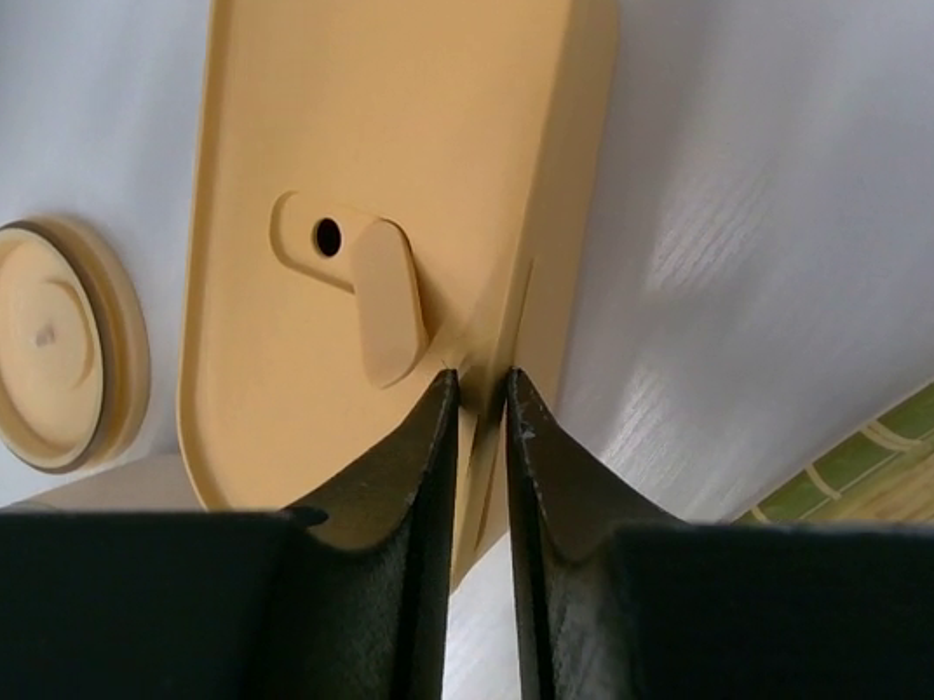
**Question:** Would a person facing the camera need to reach to their left to get the round lid?
**Answer:** No

**Question:** To measure how far the round lid is from the gripper, holding the tape's zero end at the round lid, which way would the tape run as seen from the camera, left or right?
**Answer:** Right

